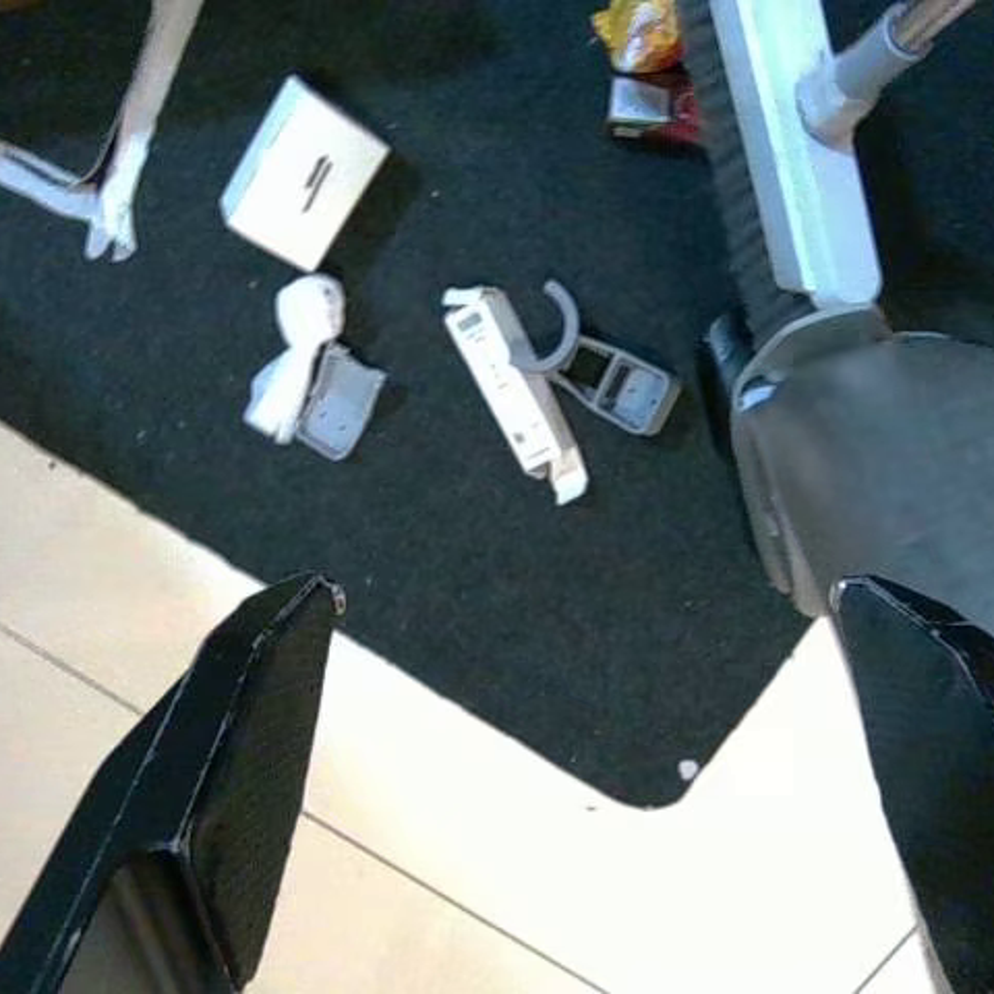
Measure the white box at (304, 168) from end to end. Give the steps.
True size ≈ 10.3 cm
Opposite edges: (257, 245), (340, 112)
Size in pixels = √((340 - 257)² + (245 - 112)²) = 157 px
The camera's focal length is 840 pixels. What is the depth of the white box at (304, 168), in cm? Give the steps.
Distance from the camera = focal length · true size / size in pixels = 840 · 10.3 / 157 = 55.1 cm
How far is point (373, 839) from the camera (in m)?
0.756
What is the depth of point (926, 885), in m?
0.090
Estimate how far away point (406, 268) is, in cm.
60.9
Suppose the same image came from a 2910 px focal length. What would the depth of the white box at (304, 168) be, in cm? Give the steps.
Distance from the camera = focal length · true size / size in pixels = 2910 · 10.3 / 157 = 190.9 cm
